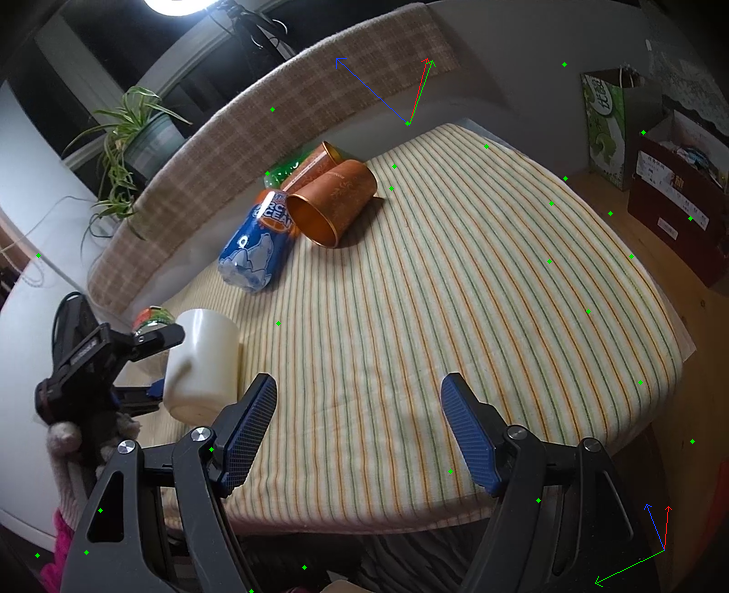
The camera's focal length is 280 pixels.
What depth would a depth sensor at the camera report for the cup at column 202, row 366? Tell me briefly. 21.3 centimetres, roughly.
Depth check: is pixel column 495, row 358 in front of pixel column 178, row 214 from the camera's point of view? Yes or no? yes
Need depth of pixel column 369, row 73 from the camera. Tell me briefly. Roughly 30.3 centimetres.
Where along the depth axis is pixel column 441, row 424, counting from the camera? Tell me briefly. Depth: 14.9 centimetres.
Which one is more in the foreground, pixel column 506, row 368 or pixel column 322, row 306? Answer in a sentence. Pretty sure it's pixel column 506, row 368.
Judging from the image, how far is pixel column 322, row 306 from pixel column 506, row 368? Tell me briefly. Straight line: 16.5 centimetres.
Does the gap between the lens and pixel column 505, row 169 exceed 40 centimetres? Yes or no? no
